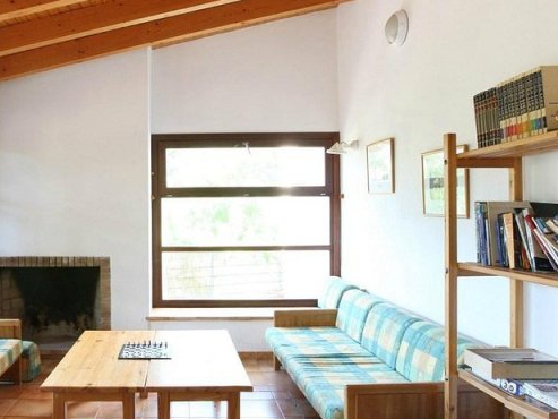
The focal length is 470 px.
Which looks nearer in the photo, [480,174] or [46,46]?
[480,174]

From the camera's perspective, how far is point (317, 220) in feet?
16.0

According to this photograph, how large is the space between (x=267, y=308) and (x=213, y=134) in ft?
5.97

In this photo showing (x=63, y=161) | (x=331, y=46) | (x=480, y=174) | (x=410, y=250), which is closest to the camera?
(x=480, y=174)

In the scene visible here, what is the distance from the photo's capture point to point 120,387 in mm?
2247

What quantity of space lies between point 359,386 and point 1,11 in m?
3.00

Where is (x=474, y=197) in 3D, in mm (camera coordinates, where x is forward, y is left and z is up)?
(2824, -1011, 62)

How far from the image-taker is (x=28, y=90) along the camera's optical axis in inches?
157

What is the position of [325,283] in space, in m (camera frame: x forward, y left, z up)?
(4.68, -0.39, -0.72)

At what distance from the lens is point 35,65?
145 inches

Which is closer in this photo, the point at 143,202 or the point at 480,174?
the point at 480,174

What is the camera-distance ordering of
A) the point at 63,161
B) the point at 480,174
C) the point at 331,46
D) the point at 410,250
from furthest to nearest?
the point at 331,46
the point at 63,161
the point at 410,250
the point at 480,174

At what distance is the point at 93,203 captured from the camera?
4124 millimetres

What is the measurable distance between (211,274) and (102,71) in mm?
2236

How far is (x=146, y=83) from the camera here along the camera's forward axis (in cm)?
425

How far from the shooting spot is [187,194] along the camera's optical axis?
15.1 feet

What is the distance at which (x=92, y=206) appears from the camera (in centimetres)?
412

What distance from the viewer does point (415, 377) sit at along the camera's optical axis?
9.05ft

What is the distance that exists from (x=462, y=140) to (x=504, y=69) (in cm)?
45

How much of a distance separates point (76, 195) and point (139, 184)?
613mm

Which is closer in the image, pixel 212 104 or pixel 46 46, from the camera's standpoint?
pixel 46 46

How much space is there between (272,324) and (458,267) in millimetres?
2507

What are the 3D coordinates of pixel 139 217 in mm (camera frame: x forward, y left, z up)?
(4205, 1325, -79)
